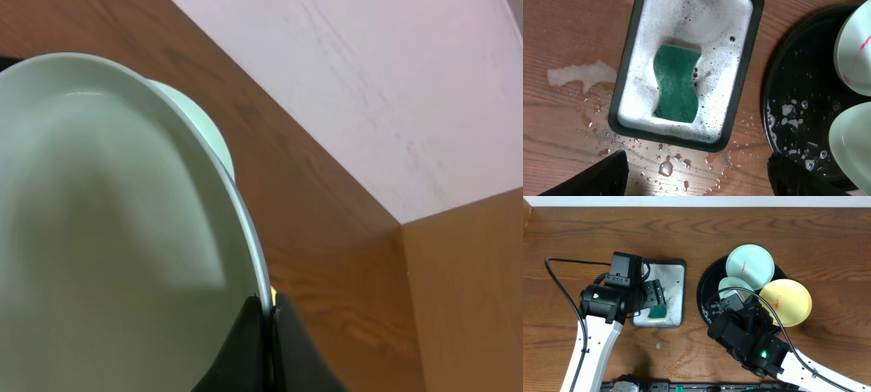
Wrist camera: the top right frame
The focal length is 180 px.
1. What distance lies between the green sponge at (677,82) and the tips of the gripper in m? Just the number.
0.189
2. In the direction the gripper is pointing, how far off is the rectangular silver tray at (626,81) in m? Just the number.
0.188
3. Fingertips: closer than 0.4 metres to the black tray at (795,125)?
Yes.
4. How much lateral travel brings the tool tip in line with the rectangular silver tray at (626,81) in m?
0.112 left
